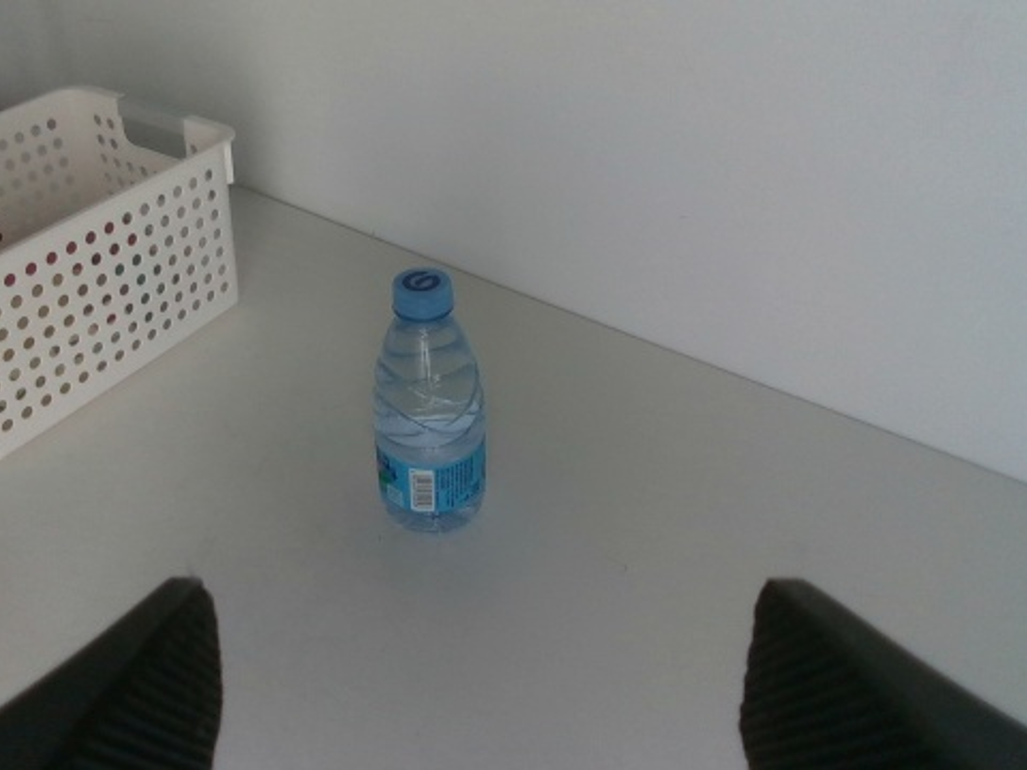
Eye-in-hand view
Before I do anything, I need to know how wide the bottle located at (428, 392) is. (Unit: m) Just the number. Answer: 0.059
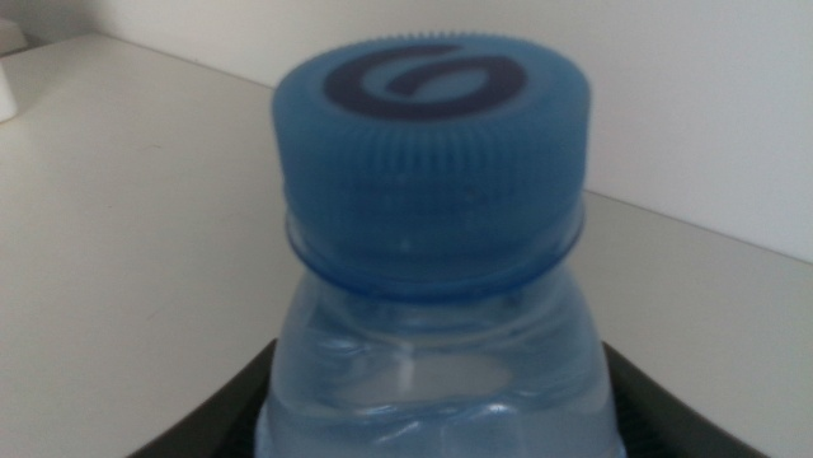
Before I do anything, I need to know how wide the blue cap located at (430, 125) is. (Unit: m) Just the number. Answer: 0.175
